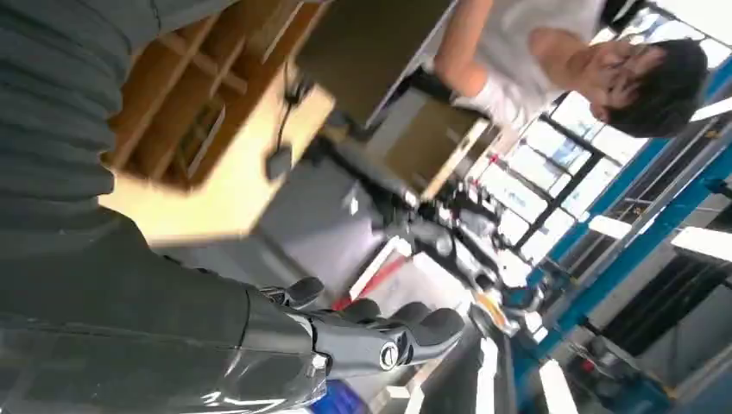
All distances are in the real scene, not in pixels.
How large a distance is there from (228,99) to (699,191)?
483.2 cm

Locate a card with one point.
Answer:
(200,139)

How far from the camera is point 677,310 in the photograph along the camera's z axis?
287.7 cm

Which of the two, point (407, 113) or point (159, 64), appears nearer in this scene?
point (159, 64)

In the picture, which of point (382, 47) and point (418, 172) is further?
point (418, 172)

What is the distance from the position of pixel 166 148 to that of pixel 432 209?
201.8 centimetres

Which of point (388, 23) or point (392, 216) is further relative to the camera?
point (392, 216)

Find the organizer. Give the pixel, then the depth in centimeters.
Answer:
[173,96], 27.4 centimeters

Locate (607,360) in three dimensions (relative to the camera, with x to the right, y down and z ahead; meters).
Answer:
(1.279, 0.803, 1.967)

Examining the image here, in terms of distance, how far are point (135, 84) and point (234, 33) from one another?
0.08 m

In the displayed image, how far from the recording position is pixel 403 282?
773.6cm

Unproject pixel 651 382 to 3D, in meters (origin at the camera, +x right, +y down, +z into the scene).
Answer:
(1.456, 0.883, 1.892)

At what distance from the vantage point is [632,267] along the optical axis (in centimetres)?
391.2

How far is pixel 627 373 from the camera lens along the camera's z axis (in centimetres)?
194.6

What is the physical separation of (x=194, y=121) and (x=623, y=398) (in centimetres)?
244.8

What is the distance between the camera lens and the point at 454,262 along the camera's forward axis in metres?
1.98

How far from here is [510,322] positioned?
84.28 inches

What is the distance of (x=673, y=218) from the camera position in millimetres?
3748

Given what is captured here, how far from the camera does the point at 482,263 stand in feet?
6.50
